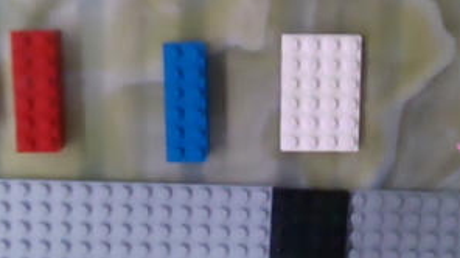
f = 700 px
What's the actual width across the blue brick seen at (187, 98)? 15 mm
So how far away from us is the blue brick seen at (187, 98) in this picture? 253 mm
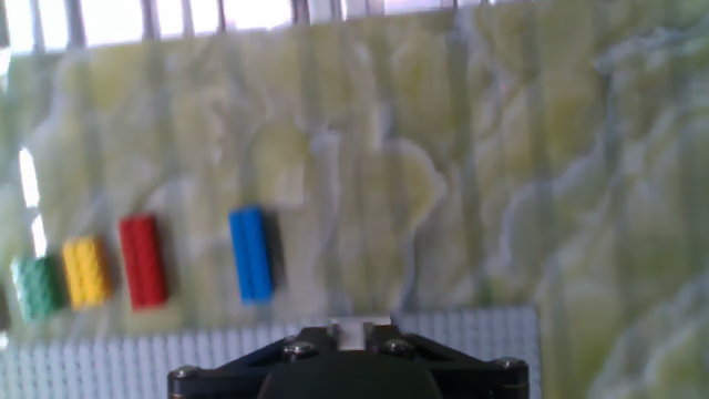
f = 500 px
So how far away from us is the big grey studded baseplate seen at (116, 367) in this picture? 272 mm
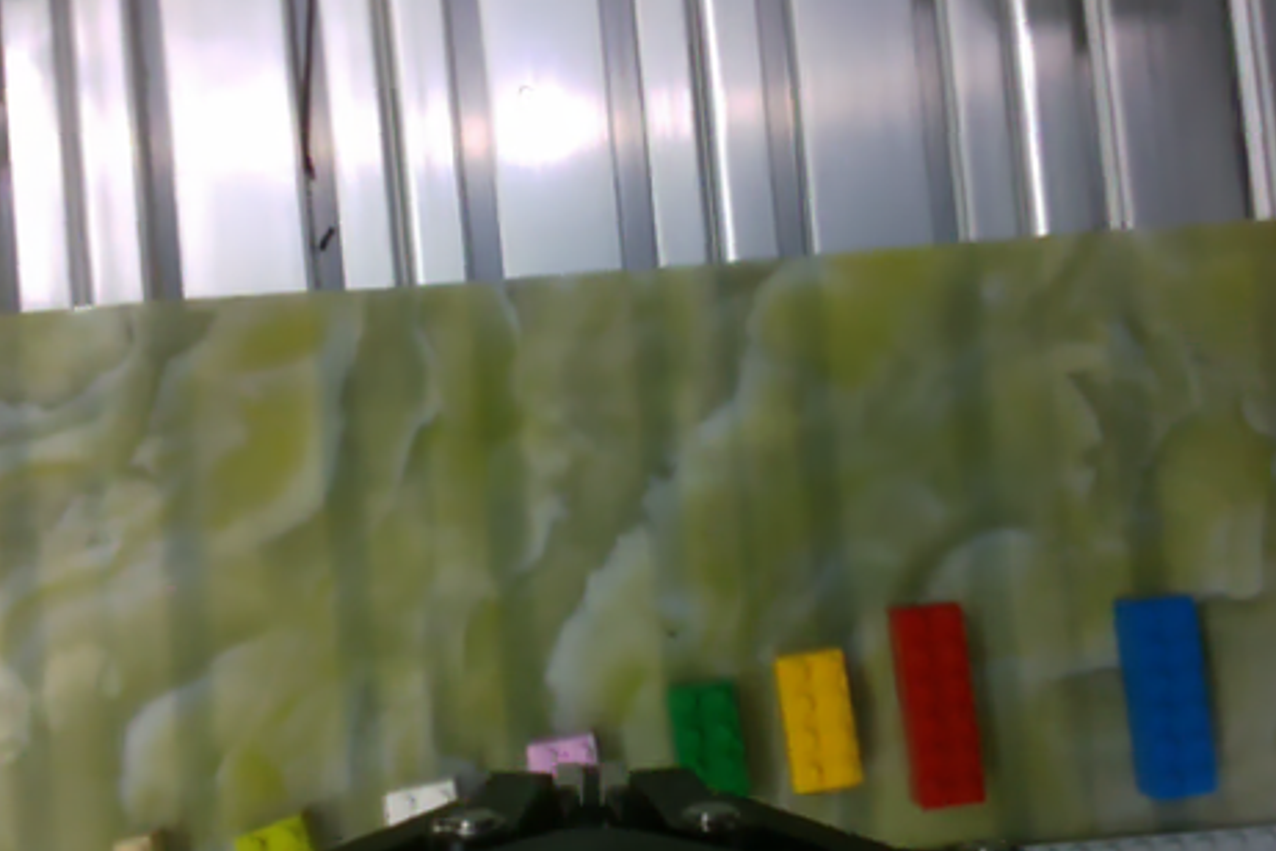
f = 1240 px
So how far away from us is the blue brick seen at (1155, 620) in this picture? 306 mm
